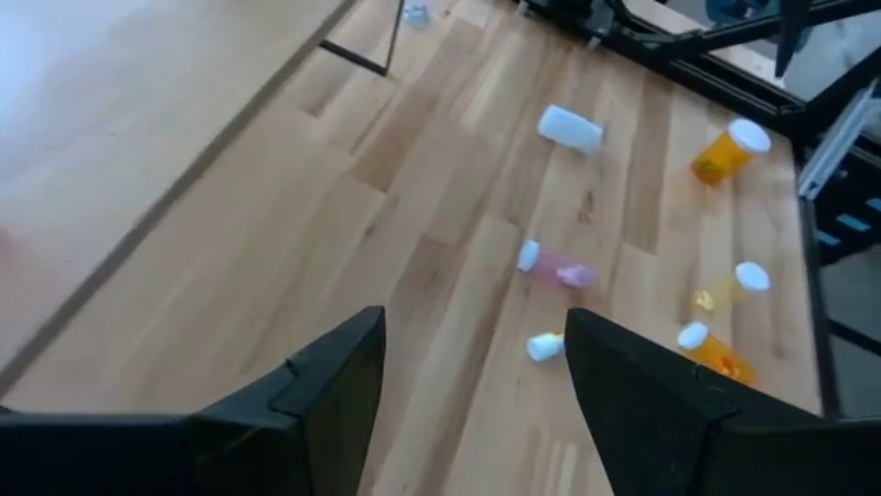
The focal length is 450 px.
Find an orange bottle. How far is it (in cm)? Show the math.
Location: (741, 143)
Edge pixels: (719, 136), (739, 167)
Span in the image = sqrt((739 - 719)^2 + (167 - 136)^2) = 37 px
True span ≈ 4.1 cm
Depth = focal length * true span / span in the image = 450 * 4.1 / 37 = 49.9 cm
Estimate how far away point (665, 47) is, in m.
0.581
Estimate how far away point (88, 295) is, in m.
0.168
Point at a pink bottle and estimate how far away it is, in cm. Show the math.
Location: (543, 263)
Edge pixels: (520, 252), (588, 285)
Span in the image = sqrt((588 - 520)^2 + (285 - 252)^2) = 76 px
True span ≈ 6.9 cm
Depth = focal length * true span / span in the image = 450 * 6.9 / 76 = 40.9 cm
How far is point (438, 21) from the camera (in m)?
0.534
